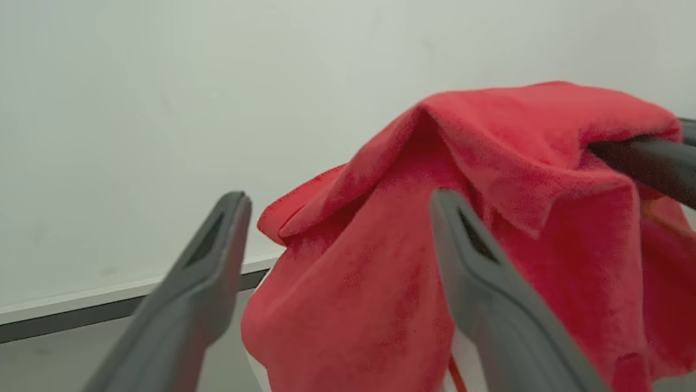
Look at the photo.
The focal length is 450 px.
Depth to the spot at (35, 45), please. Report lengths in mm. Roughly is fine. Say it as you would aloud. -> Five hundred eighteen millimetres
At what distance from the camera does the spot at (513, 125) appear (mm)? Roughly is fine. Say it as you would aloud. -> One hundred twenty-six millimetres
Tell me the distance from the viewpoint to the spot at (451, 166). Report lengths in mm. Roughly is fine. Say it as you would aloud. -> One hundred twenty-nine millimetres
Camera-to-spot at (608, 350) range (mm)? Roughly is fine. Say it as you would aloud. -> One hundred twenty-nine millimetres
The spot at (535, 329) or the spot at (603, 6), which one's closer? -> The spot at (535, 329)
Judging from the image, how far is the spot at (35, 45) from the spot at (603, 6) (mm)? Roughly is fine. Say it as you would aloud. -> Nine hundred forty-seven millimetres
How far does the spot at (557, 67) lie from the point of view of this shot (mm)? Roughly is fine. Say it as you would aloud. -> Eight hundred seventy-six millimetres
